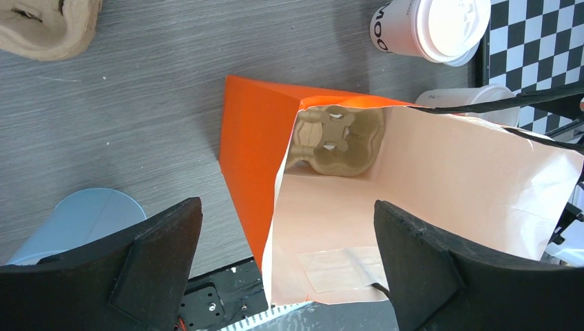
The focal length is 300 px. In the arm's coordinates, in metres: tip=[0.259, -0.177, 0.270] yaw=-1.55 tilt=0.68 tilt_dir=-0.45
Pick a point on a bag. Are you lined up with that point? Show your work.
Bag: pixel (483, 179)
Where the gripper would land if it went straight down: (277, 192)
Gap right in the image ≈ 0.192 m
Gap up in the image ≈ -0.022 m, after correcting for the viewing angle (in raw pixels, the point is above the landing spot)
Image right, in the arm's axes = (cos(yaw), sin(yaw)) = (cos(-1.55), sin(-1.55)) = (0.021, -1.000)
Image up, in the arm's axes = (-sin(yaw), cos(yaw)) = (1.000, 0.021)
Move = gap right × image right + gap up × image up = 0.192 × (0.021, -1.000) + (-0.022) × (1.000, 0.021) = (-0.018, -0.192) m
Target = tip + move = (0.259, -0.177) + (-0.018, -0.192) = (0.241, -0.369) m
Distance to move = √((-0.018)² + (-0.192)²) = 0.193 m
Lined up (within 0.02 m)? 0.193 ≥ 0.02, so no
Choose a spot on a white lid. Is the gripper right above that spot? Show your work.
White lid: pixel (456, 18)
Where the gripper would land if it went straight down: (277, 192)
Gap right in the image ≈ 0.235 m
Gap up in the image ≈ 0.121 m
Image right, in the arm's axes = (cos(yaw), sin(yaw)) = (cos(-1.55), sin(-1.55)) = (0.021, -1.000)
Image up, in the arm's axes = (-sin(yaw), cos(yaw)) = (1.000, 0.021)
Move = gap right × image right + gap up × image up = 0.235 × (0.021, -1.000) + 0.121 × (1.000, 0.021) = (0.126, -0.232) m
Target = tip + move = (0.259, -0.177) + (0.126, -0.232) = (0.385, -0.409) m
Distance to move = √(0.126² + (-0.232)²) = 0.264 m
Lined up (within 0.02 m)? 0.264 ≥ 0.02, so no
